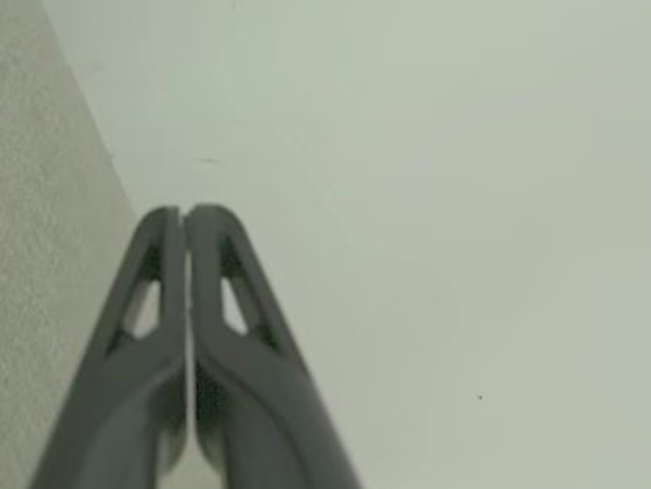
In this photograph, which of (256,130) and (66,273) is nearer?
(66,273)

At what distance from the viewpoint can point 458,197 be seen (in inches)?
27.56

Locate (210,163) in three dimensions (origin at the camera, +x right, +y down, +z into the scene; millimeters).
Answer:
(-96, -67, 670)

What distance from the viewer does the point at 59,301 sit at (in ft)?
0.922

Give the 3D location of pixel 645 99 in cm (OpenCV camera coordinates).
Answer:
(23.7, -11.2, 65.0)

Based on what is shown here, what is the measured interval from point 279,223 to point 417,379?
19.9 cm

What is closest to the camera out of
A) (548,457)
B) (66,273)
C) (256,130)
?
(66,273)

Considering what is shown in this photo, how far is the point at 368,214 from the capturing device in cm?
70.8

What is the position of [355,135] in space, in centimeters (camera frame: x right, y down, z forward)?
(2.3, -8.8, 65.9)

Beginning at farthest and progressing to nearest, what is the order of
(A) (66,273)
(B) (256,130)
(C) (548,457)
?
(C) (548,457) → (B) (256,130) → (A) (66,273)

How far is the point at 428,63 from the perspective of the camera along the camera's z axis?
623mm

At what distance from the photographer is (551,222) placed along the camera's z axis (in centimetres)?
71.9

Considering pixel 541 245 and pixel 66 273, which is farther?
pixel 541 245

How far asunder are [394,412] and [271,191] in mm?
251

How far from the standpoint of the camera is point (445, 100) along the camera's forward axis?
64.4 cm

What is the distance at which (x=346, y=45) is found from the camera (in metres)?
0.609

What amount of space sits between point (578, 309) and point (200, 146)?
14.21 inches

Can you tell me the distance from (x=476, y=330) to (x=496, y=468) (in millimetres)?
138

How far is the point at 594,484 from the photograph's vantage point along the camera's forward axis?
0.833 meters

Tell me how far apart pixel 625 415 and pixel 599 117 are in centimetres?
29.3

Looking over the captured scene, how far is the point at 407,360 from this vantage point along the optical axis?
0.783 meters

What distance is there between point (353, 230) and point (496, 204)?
11.8cm
